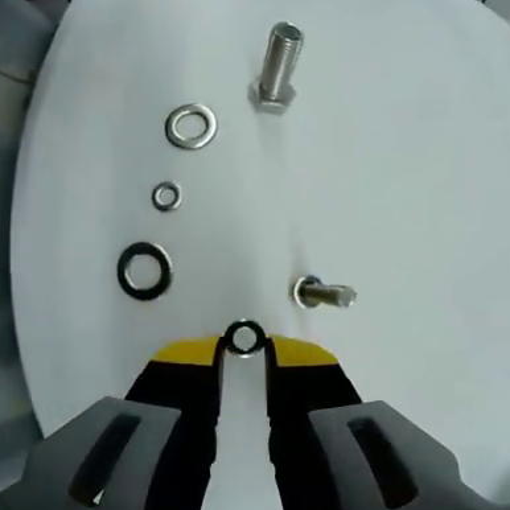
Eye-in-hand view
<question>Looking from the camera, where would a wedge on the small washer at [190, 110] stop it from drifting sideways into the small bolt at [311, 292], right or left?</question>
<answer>right</answer>
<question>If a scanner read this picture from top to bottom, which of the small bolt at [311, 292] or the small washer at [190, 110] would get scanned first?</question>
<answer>the small washer</answer>
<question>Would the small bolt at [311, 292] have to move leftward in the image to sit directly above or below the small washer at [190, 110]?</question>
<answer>yes</answer>
